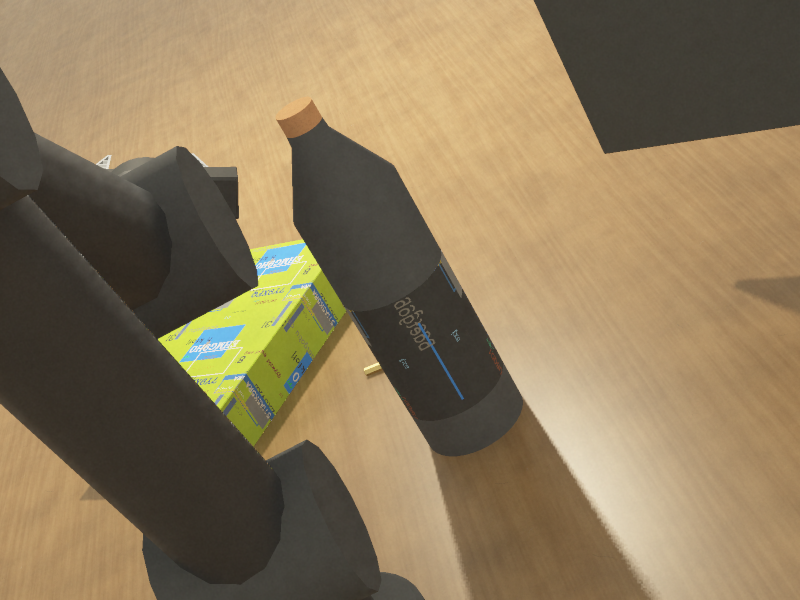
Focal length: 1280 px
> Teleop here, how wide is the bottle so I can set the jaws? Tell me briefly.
About 85 mm.
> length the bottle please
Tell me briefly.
Roughly 317 mm at its longest.
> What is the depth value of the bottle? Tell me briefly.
The bottle sits about 957 mm away.
